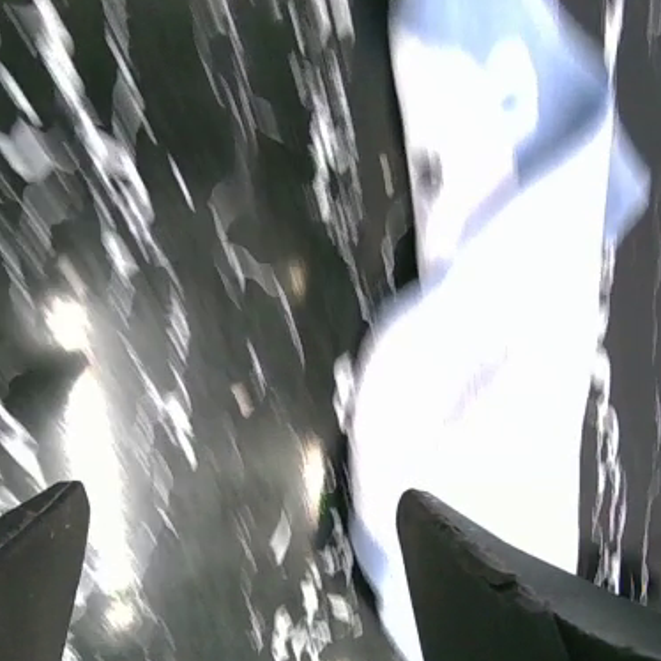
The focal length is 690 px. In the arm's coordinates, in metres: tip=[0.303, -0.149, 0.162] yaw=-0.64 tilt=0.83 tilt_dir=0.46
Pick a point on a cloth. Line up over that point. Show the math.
Cloth: at (474, 364)
Going straight down, the gripper lands at: (86, 413)
Gap right in the picture ≈ 0.204 m
Gap up in the picture ≈ 0.016 m
Picture right, in the arm's axes = (cos(yaw), sin(yaw)) = (cos(-0.64), sin(-0.64)) = (0.802, -0.597)
Picture up, in the arm's axes = (-sin(yaw), cos(yaw)) = (0.597, 0.802)
Move = gap right × picture right + gap up × picture up = 0.204 × (0.802, -0.597) + 0.016 × (0.597, 0.802) = (0.173, -0.109) m
Goal = tip + move = (0.303, -0.149) + (0.173, -0.109) = (0.476, -0.258) m
Length of the move = √(0.173² + (-0.109)²) = 0.204 m
Already lined up (within 0.02 m)? 0.204 ≥ 0.02, so no
